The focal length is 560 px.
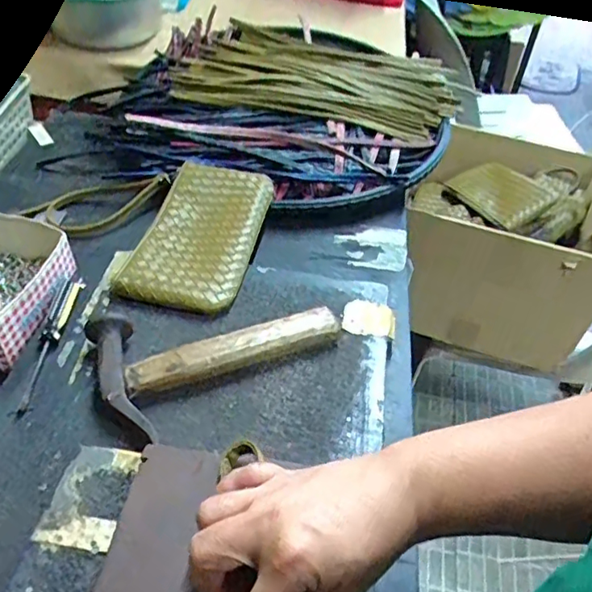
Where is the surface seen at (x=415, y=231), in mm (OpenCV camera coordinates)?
(181, -98, 854)

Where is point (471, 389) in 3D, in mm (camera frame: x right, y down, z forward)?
(438, 233, 1411)

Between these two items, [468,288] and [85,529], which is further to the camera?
[468,288]

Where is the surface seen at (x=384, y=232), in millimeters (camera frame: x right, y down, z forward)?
(101, -72, 643)

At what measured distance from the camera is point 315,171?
26.95 inches

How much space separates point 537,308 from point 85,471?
0.720m

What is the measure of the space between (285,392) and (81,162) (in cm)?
42.9

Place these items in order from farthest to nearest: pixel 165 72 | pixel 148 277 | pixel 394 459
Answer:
pixel 165 72 → pixel 148 277 → pixel 394 459

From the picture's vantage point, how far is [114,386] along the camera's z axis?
0.421 metres

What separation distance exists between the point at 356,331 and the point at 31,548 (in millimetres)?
300

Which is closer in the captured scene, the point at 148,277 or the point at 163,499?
the point at 163,499

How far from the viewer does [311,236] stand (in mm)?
629

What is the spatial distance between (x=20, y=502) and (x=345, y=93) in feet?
1.952

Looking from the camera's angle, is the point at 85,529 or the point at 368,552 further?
the point at 85,529

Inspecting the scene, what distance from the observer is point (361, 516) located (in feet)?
0.890

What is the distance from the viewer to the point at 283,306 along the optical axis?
52.4 centimetres

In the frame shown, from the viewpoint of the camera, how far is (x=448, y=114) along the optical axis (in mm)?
788

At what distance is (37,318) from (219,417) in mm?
191

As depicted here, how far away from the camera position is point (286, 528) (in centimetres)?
26.3

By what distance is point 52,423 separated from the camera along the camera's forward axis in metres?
0.428

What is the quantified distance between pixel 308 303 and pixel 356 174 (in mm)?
218

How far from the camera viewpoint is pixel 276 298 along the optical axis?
52.7cm

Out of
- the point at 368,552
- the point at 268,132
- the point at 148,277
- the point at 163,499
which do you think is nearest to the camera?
the point at 368,552
